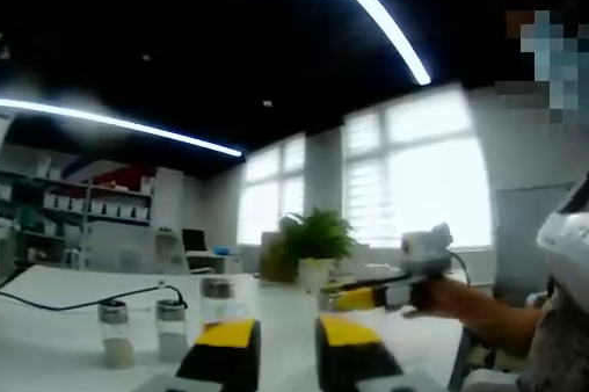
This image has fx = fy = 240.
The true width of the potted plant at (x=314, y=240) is 33 centimeters.
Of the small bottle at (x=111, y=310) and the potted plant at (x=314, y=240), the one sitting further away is the potted plant.
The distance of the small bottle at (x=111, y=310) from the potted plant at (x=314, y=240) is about 93 centimeters.
